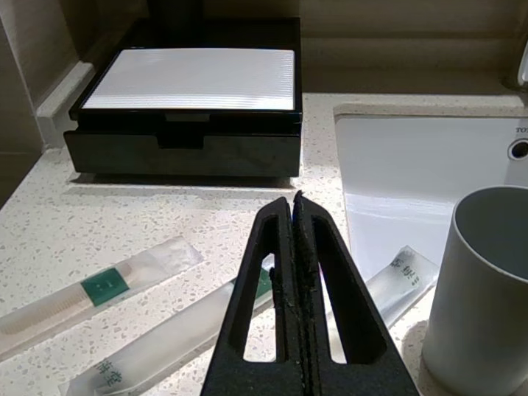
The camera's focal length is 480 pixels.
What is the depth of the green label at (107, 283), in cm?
34.5
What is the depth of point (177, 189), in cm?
45.2
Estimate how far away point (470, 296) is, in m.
0.235
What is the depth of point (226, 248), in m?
0.388
